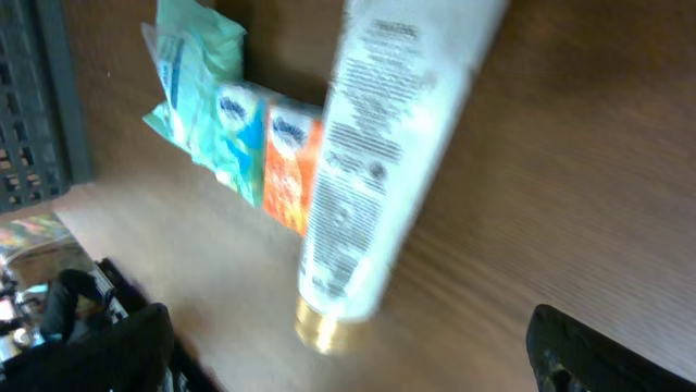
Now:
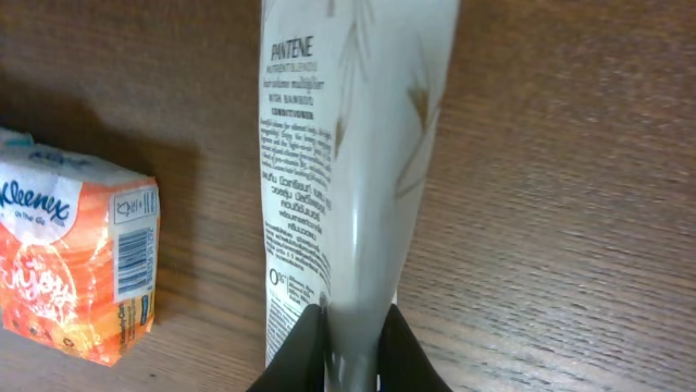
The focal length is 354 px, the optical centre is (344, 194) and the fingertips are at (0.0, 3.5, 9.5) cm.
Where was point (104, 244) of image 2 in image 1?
[317, 157]
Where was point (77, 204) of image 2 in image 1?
[309, 132]
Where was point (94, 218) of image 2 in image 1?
[313, 141]
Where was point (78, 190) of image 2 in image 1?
[310, 123]
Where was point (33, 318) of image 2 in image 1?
[278, 203]
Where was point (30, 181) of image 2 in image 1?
[287, 116]
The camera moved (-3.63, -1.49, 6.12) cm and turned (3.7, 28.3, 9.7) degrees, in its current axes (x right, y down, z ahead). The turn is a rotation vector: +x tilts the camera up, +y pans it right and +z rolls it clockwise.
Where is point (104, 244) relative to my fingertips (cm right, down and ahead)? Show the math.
Match in image 1: (317, 157)
Lens distortion: small
With the camera's turn undone = (317, 157) rotated by (-3.7, -28.3, -9.7) degrees = (113, 199)
Shift in y = 199 - 244 = -45 px
Pixels from centre = 199 - 194 = 5 px
Depth = (focal length × move down - pixels from centre × move ahead) / shift = (354 × (-1.49) - 5 × 6.12) / (-45) = (-527.46 - 30.6) / (-45) = -558.06 / (-45) = 12.4 cm
Right of the camera = (x - centre x) × depth / focal length = (104 - 344) × 12.4 / 354 = -8.4 cm
Down from the camera = (y - centre y) × depth / focal length = (244 - 194) × 12.4 / 354 = 1.8 cm
Offset = (right, down, depth) - fingertips = (-8.4, 1.8, 12.4) - (0.0, 3.5, 9.5) = (-8.4, -1.7, 2.9) cm
Is that point where the fingertips would close? no
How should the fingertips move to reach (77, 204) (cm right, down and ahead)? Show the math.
Match in image 1: (309, 132)
Lens distortion: small
With the camera's turn undone = (309, 132) rotated by (-3.7, -28.3, -9.7) degrees = (97, 171)
Shift in y = 171 - 204 = -33 px
Pixels from centre = 171 - 194 = -23 px
Depth = (focal length × move down - pixels from centre × move ahead) / shift = (354 × (-1.49) - (-23) × 6.12) / (-33) = (-527.46 - (-140.76)) / (-33) = -386.7 / (-33) = 11.7 cm
Right of the camera = (x - centre x) × depth / focal length = (77 - 344) × 11.7 / 354 = -8.8 cm
Down from the camera = (y - centre y) × depth / focal length = (204 - 194) × 11.7 / 354 = 0.3 cm
Offset = (right, down, depth) - fingertips = (-8.8, 0.3, 11.7) - (0.0, 3.5, 9.5) = (-8.8, -3.2, 2.2) cm
Is that point where the fingertips would close? no
